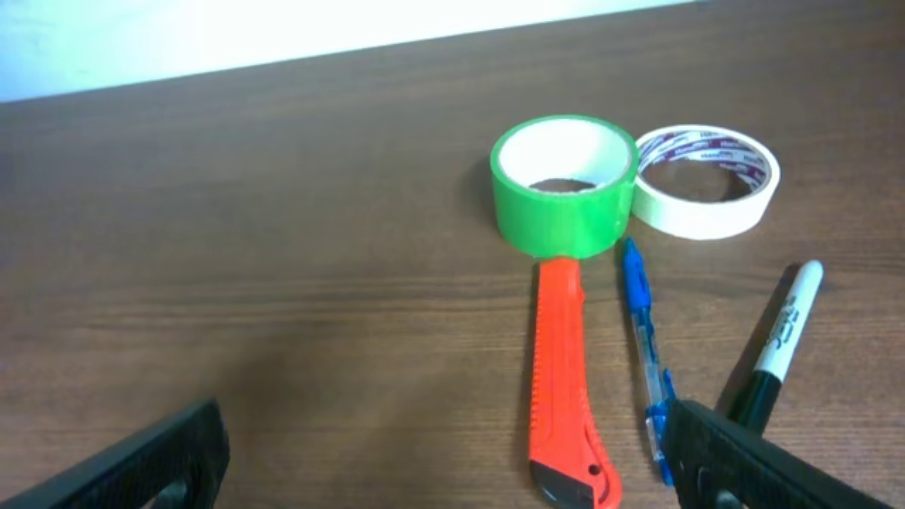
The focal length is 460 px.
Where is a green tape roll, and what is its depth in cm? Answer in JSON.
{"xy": [570, 147], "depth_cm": 32.1}
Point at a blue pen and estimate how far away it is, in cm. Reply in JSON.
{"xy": [658, 381], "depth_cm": 22.1}
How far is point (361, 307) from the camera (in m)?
0.289
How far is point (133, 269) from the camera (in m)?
0.349
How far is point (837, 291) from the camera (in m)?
0.246
